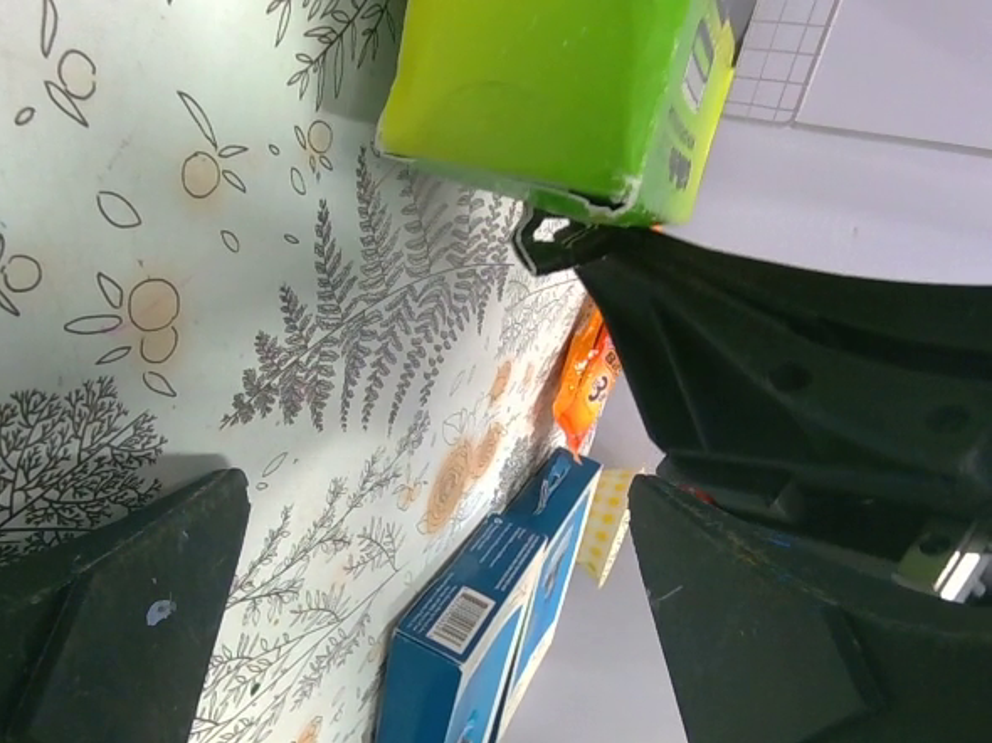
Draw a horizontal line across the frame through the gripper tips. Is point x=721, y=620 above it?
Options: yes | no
no
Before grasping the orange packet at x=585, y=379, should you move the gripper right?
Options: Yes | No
Yes
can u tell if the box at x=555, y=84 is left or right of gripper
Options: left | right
right
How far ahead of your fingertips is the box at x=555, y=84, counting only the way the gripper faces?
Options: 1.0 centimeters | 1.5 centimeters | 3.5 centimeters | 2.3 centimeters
3.5 centimeters
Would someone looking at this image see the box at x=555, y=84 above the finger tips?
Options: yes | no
yes
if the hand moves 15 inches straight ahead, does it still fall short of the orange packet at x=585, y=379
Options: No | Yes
No
